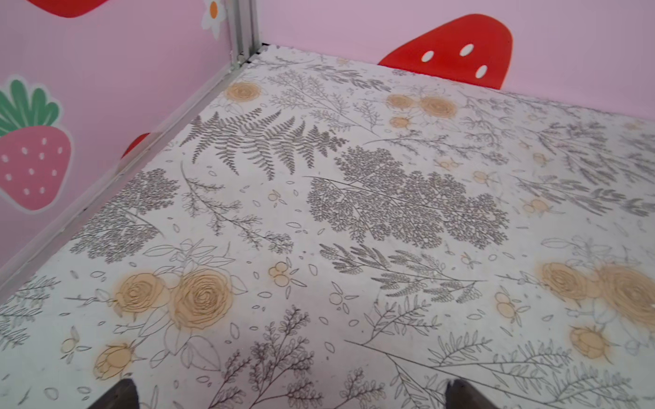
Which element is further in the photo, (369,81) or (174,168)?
(369,81)

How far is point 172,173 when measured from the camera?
264 mm

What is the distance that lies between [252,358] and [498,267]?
175 mm

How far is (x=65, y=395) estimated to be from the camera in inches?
5.89

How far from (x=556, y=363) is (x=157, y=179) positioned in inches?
11.83

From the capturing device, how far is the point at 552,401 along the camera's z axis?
177mm

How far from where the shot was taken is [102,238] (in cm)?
21.4

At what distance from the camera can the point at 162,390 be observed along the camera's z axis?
0.16 metres

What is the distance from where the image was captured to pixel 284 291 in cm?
20.2

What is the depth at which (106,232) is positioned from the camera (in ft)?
0.71

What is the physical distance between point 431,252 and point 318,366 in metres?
0.11

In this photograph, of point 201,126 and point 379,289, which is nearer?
point 379,289

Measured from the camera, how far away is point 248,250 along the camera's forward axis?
0.721 ft

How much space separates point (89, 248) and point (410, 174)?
258 mm

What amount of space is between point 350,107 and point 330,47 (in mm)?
155

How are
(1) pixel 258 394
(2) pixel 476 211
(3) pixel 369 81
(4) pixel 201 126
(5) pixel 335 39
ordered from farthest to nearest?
(5) pixel 335 39 > (3) pixel 369 81 > (4) pixel 201 126 > (2) pixel 476 211 > (1) pixel 258 394

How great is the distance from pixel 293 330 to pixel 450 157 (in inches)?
8.34

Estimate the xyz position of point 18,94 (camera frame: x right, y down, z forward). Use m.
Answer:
(-0.231, -0.078, 0.215)

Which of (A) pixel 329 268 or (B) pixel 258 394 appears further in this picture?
(A) pixel 329 268

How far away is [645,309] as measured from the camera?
220 millimetres

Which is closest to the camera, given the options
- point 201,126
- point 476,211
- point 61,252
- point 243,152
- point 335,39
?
point 61,252

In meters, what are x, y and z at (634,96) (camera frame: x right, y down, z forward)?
(0.342, -0.114, 0.398)

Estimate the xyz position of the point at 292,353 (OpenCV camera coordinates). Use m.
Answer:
(-0.021, 0.080, 0.177)
